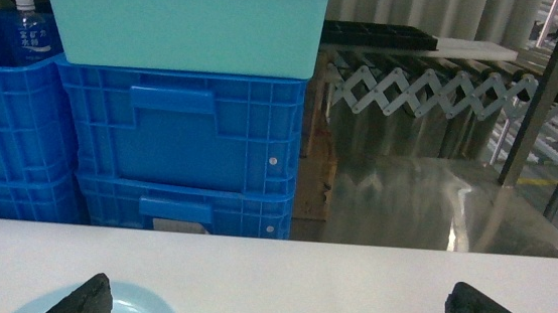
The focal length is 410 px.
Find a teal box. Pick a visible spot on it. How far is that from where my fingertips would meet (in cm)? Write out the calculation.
Where the fingertips would meet: at (276, 291), depth ≈ 10.1 cm
Teal box: at (178, 19), depth ≈ 44.6 cm
Forward = object depth − fingertip depth = 44.6 − 10.1 = 34.5 cm
Right of the fingertips ≈ -7.7 cm
Down from the fingertips ≈ -22.4 cm
Straight-line distance = √(forward² + right² + down²) = √(34.5² + (-7.7)² + (-22.4)²) = 41.8 cm
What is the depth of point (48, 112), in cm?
52.4
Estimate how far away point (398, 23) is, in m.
1.925
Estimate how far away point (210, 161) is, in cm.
54.2
